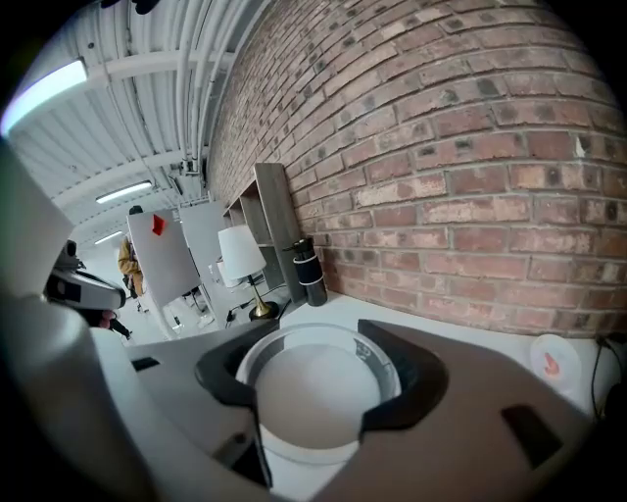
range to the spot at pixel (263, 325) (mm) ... 97
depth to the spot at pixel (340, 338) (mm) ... 96
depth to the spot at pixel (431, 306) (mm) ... 320
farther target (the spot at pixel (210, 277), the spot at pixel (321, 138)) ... spot at pixel (210, 277)
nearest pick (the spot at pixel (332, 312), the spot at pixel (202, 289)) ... spot at pixel (332, 312)
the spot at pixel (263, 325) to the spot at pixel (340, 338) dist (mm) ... 56
